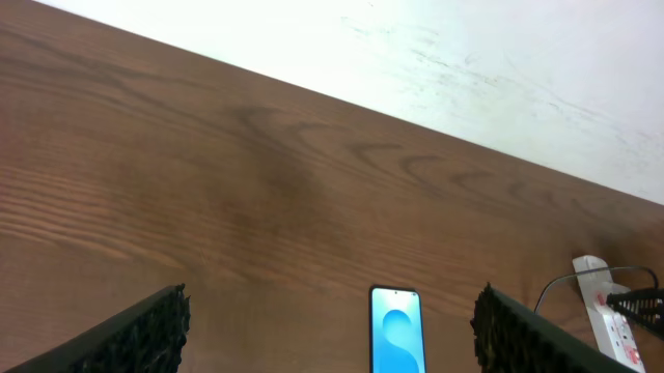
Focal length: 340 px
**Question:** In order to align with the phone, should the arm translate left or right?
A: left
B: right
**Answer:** B

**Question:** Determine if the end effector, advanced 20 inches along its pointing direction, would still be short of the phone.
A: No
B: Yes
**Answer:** A

